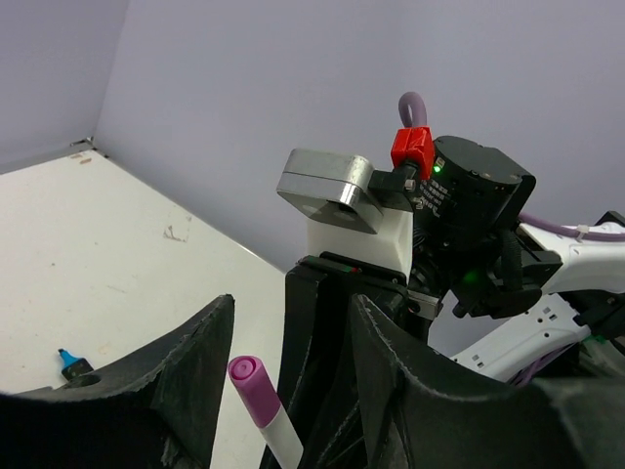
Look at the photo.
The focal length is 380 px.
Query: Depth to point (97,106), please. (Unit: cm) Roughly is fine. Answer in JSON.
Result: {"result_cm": 78}
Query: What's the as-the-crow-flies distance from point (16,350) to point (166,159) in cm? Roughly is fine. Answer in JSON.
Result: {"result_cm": 49}
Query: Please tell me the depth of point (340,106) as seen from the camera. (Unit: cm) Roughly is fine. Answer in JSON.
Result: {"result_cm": 68}
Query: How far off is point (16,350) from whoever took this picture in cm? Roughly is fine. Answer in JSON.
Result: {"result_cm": 42}
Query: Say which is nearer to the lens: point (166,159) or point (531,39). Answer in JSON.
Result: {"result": "point (531,39)"}
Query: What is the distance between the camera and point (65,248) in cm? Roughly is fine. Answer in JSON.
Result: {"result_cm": 56}
